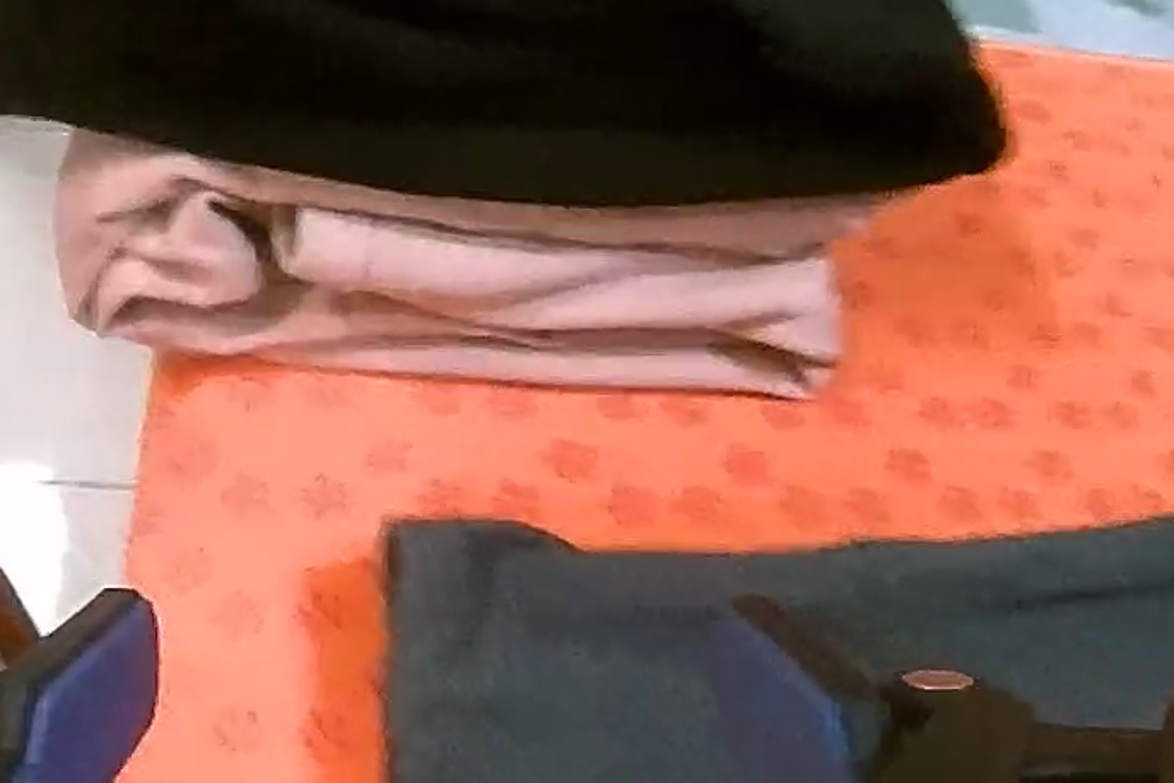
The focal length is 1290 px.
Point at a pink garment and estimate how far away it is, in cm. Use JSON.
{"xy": [180, 253], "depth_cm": 28.0}
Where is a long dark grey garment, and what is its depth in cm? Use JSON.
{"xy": [549, 725], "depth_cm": 24.1}
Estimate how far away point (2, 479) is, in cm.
115.5
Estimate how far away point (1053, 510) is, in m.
0.309
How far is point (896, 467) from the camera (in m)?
0.313
